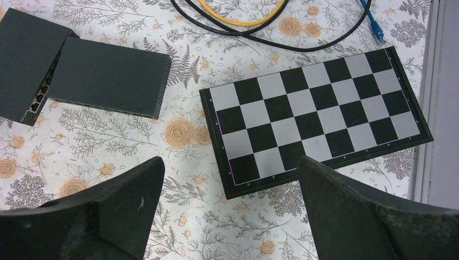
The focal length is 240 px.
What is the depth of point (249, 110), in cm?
33.5
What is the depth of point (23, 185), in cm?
33.3
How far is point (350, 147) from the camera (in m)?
0.333
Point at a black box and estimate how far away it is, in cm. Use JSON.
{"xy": [32, 37], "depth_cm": 35.0}
